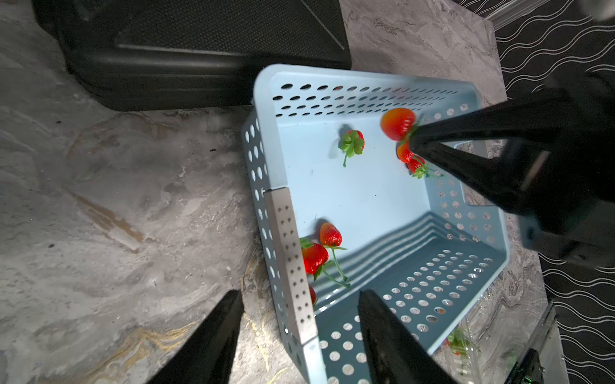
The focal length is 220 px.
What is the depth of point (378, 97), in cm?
20.7
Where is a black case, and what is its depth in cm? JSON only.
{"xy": [159, 53], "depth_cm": 11.1}
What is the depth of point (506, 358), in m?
0.421
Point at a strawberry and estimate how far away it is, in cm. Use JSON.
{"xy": [353, 141], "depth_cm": 24.1}
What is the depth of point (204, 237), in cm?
17.0
